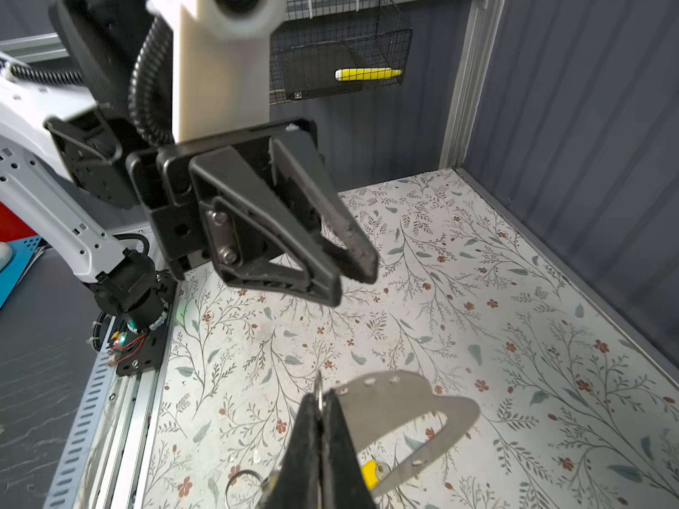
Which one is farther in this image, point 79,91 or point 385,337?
point 385,337

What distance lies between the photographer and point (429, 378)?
1.421 ft

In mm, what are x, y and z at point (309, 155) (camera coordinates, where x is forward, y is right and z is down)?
(138, -15, -45)

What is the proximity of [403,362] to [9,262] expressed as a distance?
2.944ft

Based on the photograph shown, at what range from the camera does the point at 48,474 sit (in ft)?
1.20

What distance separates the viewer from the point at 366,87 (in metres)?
0.51

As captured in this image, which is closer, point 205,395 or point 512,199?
point 205,395

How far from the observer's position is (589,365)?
435 mm

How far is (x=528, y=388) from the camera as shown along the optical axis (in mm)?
419

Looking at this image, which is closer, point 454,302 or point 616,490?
point 616,490

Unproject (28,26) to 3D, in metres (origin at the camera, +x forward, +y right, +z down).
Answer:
(0.446, -0.533, -0.368)

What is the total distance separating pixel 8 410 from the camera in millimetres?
420

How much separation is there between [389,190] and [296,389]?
20.06 inches

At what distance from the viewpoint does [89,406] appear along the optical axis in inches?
16.60

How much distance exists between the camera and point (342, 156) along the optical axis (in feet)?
2.47

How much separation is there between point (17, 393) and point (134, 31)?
60.6 cm

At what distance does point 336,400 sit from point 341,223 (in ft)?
0.20

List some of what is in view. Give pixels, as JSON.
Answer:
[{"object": "keyring", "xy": [319, 387]}, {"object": "yellow tag", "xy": [370, 474]}]
